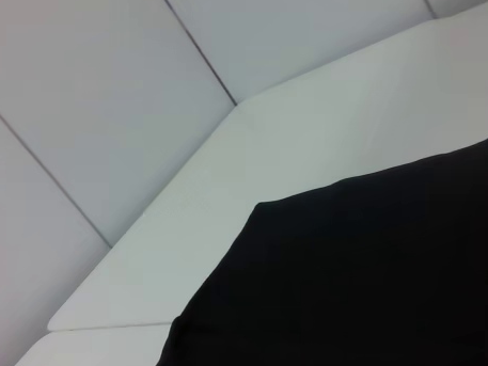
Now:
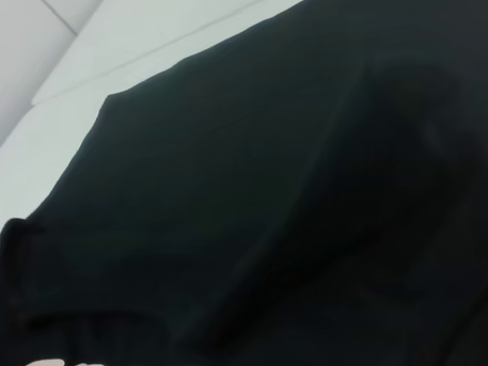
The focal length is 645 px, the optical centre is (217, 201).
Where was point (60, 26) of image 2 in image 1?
[94, 234]
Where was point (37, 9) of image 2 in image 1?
[73, 216]
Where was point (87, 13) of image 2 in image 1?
[125, 220]
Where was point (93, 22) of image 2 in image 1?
[129, 236]
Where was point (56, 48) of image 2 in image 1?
[85, 258]
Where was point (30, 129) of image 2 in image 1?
out of view
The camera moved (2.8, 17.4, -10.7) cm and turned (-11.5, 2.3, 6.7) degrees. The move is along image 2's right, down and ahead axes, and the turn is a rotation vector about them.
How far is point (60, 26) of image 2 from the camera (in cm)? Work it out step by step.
Same point in image 1: (94, 234)
Lens distortion: small
Corrected for the turn = (94, 234) rotated by (11.5, -2.3, -6.7) degrees = (63, 120)
Disparity in y = 120 − 26 = 94 px
Pixels from centre = 120 − 201 = -81 px
Depth = (focal length × move down − pixels from centre × move ahead) / disparity = (645 × 17.4 − (-81) × (-10.7)) / 94 = (11223 − 866.7) / 94 = 10356.3 / 94 = 110.2 cm
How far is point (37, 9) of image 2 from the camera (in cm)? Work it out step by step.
Same point in image 1: (73, 216)
Lens distortion: small
Corrected for the turn = (73, 216) rotated by (11.5, -2.3, -6.7) degrees = (39, 104)
Disparity in y = 104 − 9 = 95 px
Pixels from centre = 104 − 201 = -97 px
Depth = (focal length × move down − pixels from centre × move ahead) / disparity = (645 × 17.4 − (-97) × (-10.7)) / 95 = (11223 − 1037.9) / 95 = 10185.1 / 95 = 107.2 cm
